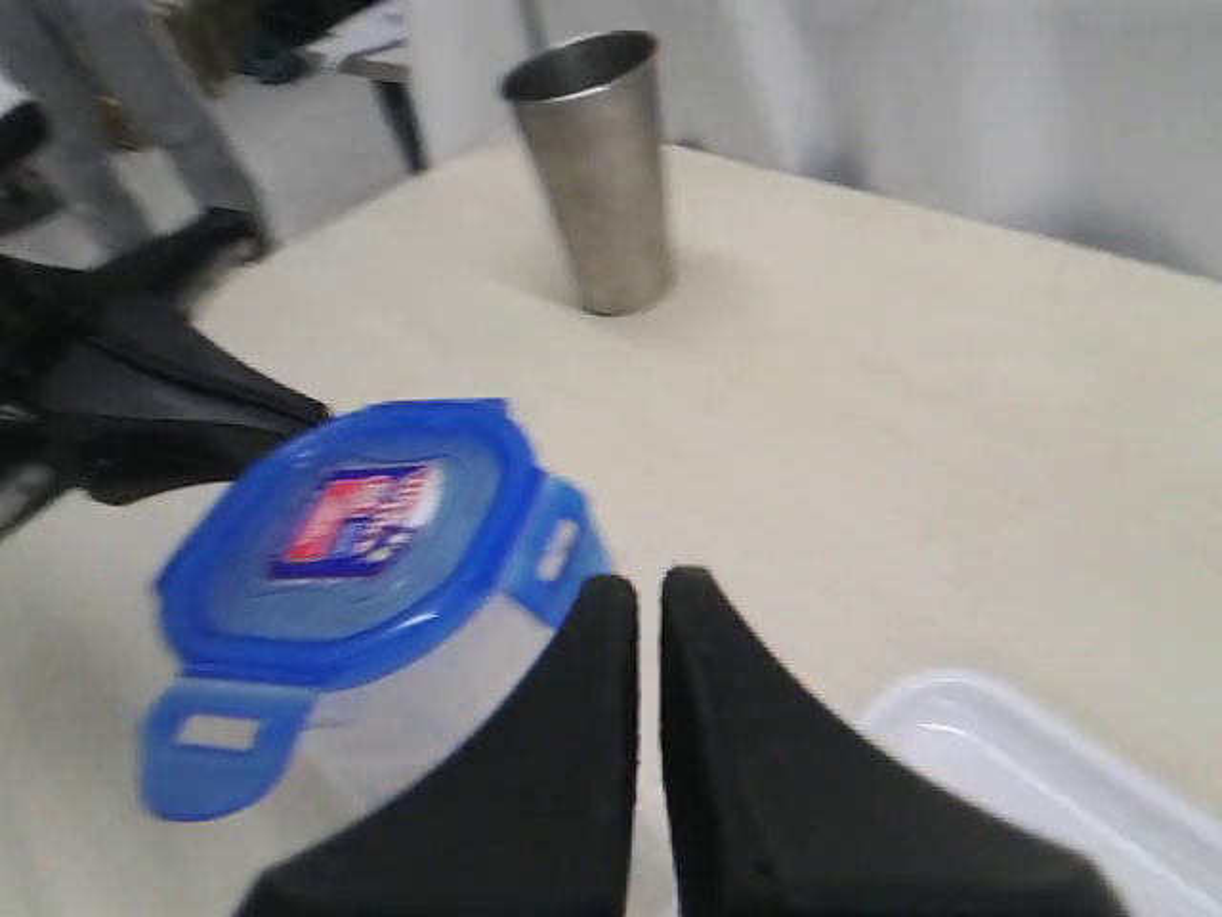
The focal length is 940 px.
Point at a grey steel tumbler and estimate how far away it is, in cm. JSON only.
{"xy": [583, 100], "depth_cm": 47.9}
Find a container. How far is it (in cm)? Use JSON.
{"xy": [384, 574], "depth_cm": 20.1}
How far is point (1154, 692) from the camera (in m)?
0.327
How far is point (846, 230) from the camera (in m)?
0.591
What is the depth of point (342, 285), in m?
0.705
